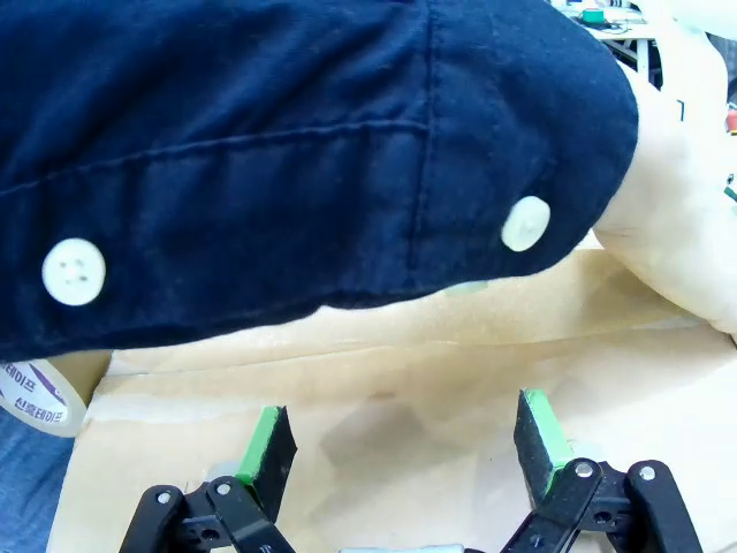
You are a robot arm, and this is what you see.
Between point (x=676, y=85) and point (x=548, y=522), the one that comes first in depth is point (x=548, y=522).
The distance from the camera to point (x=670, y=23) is 38.7 cm.
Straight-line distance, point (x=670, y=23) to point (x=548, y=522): 64.4 cm.
